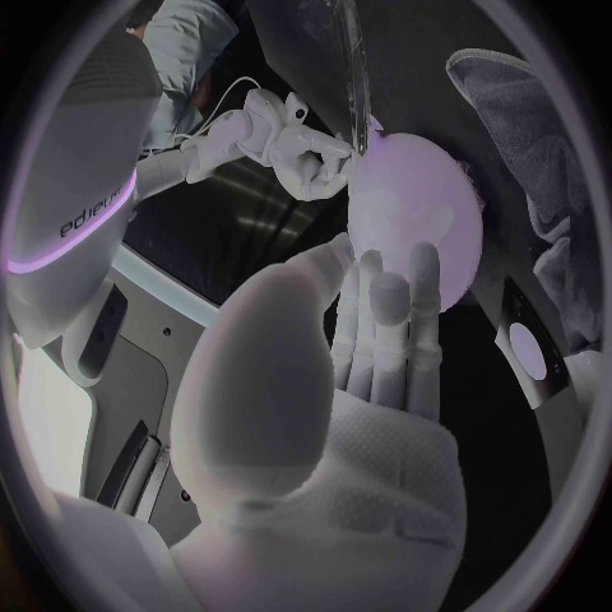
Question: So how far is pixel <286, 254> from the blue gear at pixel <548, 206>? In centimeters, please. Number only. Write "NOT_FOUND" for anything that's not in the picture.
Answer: NOT_FOUND

